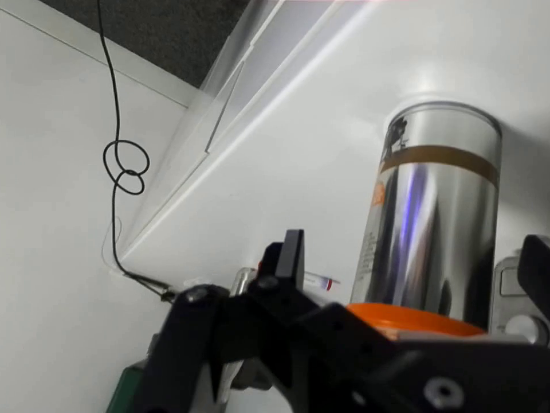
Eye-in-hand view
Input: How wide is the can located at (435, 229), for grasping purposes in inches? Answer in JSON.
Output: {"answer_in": 2.7}
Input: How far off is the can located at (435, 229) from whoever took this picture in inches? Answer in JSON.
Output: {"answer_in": 7.8}
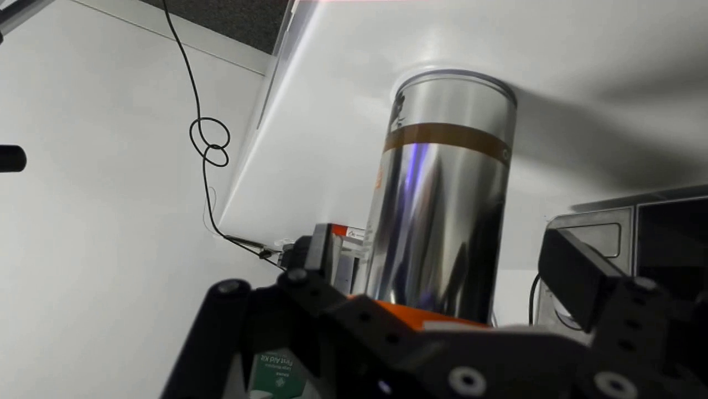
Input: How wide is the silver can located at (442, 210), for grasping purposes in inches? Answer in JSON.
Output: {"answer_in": 2.7}
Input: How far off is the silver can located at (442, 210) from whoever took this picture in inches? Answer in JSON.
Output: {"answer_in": 7.2}
